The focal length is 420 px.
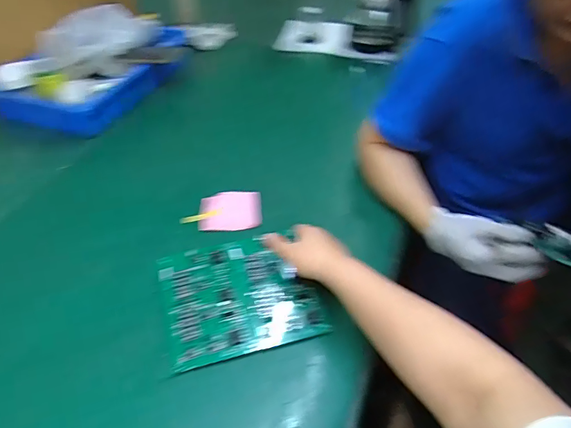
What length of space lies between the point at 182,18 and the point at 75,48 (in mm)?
484

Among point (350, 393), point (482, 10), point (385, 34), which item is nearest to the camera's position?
point (350, 393)

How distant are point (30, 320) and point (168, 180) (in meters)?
0.32

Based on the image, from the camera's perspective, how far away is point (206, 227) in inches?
26.74

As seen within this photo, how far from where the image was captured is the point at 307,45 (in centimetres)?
120.6

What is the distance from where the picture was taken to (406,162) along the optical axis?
69.9 centimetres

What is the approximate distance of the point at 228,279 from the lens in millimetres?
579

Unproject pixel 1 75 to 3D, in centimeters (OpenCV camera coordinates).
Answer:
(-59.8, -29.2, 86.7)

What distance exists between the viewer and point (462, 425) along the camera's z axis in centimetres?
35.5

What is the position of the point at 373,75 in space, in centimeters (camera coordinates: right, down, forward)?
(23.5, -37.2, 113.4)

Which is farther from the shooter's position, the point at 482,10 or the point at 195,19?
the point at 195,19

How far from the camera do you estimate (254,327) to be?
21.20 inches

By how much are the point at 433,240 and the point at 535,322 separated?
2.296 ft

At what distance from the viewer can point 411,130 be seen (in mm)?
698

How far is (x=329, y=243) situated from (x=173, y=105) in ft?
2.15

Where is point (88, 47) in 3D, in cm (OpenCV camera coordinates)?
(-47.1, -39.8, 98.8)

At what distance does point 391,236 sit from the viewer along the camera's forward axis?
2.166ft

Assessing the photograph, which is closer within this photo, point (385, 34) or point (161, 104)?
point (161, 104)

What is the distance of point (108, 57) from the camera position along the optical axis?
3.269 ft

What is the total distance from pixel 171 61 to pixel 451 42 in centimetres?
69.3

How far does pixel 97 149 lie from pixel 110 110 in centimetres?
10.7

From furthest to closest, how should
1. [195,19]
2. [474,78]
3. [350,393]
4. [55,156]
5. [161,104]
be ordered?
1. [195,19]
2. [161,104]
3. [55,156]
4. [474,78]
5. [350,393]

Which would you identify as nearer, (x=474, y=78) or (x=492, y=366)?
(x=492, y=366)
